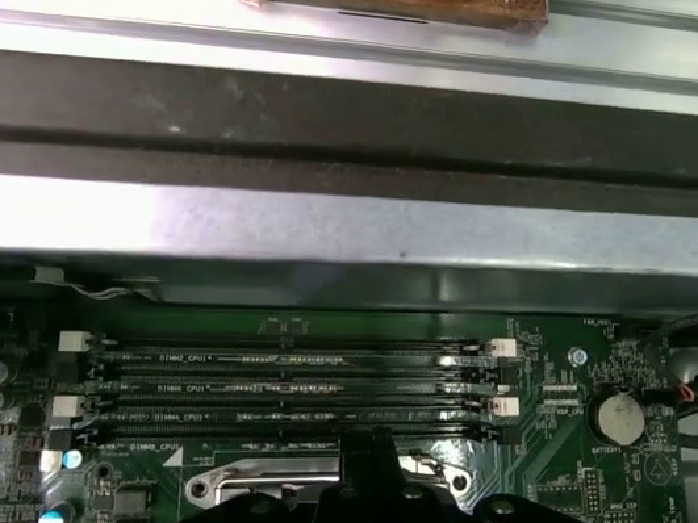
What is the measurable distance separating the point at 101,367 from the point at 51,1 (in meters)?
0.164

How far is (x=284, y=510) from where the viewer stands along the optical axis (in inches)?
4.08

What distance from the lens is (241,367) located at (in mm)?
188

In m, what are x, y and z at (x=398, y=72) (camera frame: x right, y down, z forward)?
(0.024, -0.091, 0.250)

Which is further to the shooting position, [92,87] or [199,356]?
[199,356]

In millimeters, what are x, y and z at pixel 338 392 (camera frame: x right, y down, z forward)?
(-4, 48, 192)

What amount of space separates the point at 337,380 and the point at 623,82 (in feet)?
0.713

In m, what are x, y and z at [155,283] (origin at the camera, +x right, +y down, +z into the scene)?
(-0.059, 0.007, 0.158)

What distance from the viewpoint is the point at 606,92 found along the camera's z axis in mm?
269

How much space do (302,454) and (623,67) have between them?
24.9 cm

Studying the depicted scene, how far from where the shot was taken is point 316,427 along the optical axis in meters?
0.189

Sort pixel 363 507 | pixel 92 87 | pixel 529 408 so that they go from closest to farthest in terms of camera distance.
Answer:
pixel 92 87
pixel 363 507
pixel 529 408

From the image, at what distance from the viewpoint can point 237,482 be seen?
0.179m

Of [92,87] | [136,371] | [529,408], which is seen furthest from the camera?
[529,408]

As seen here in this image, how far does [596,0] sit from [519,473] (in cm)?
24.3

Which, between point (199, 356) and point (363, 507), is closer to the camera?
point (363, 507)

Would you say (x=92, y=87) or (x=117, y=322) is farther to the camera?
(x=117, y=322)

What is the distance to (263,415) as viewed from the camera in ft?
0.612

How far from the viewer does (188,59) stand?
232mm

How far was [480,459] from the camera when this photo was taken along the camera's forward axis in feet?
0.654

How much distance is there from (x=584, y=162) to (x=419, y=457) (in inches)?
6.25

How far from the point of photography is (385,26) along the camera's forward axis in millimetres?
250

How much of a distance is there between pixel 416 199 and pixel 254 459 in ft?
0.515
